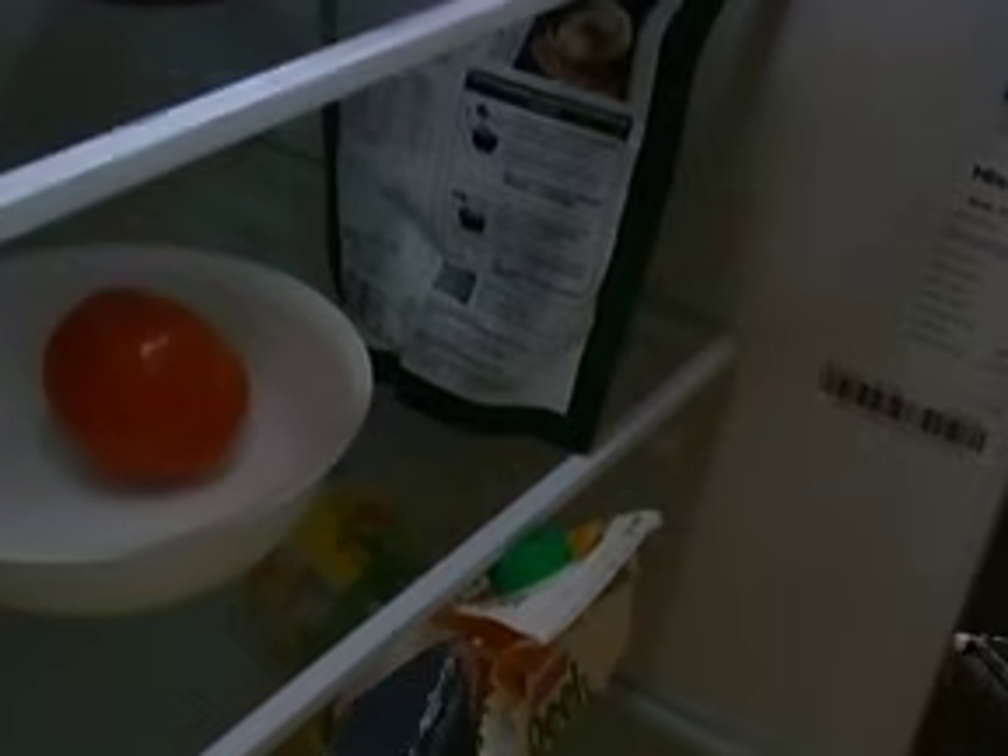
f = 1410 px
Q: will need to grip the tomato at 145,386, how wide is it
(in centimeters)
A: Approx. 6.4 centimeters.
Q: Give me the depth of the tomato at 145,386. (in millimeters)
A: Approx. 429 millimeters.
